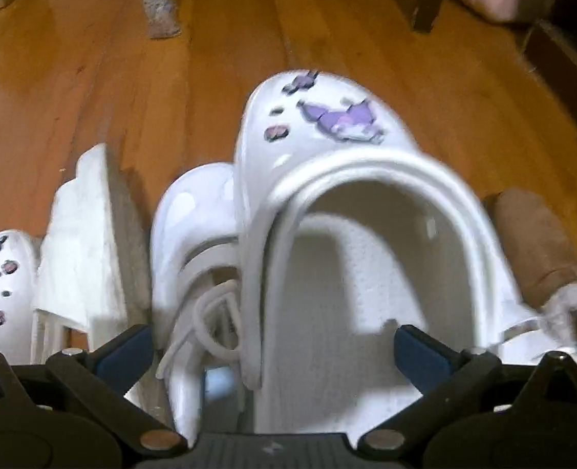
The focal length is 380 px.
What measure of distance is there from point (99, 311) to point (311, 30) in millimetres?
506

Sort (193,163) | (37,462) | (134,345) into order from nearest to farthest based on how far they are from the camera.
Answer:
(37,462), (134,345), (193,163)

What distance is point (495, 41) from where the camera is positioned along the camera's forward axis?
59.9 centimetres

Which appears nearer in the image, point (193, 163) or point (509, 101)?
point (193, 163)

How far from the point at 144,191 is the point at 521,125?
0.492m

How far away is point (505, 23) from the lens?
0.621 metres

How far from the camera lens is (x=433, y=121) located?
431 millimetres

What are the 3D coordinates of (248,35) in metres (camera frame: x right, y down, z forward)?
(-0.056, -0.292, 0.506)

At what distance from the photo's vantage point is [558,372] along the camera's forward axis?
7.3 centimetres

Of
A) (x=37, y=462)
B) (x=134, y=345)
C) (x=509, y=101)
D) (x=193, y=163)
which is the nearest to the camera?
(x=37, y=462)

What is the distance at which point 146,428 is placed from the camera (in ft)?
0.205

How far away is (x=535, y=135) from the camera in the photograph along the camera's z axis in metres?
0.447

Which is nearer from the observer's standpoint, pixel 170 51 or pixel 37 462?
pixel 37 462

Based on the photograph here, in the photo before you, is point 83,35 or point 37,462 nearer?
point 37,462

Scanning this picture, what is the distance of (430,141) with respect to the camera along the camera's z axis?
0.408 m

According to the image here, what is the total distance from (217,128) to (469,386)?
1.205 ft

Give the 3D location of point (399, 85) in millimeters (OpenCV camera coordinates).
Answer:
(146, -195, 463)

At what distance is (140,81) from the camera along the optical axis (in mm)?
436

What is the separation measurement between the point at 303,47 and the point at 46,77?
14.73 inches

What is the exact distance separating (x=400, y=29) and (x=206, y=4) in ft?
1.082

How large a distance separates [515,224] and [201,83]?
0.379 metres

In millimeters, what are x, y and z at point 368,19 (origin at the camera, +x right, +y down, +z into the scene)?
(139, -365, 569)

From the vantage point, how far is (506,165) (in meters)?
0.403
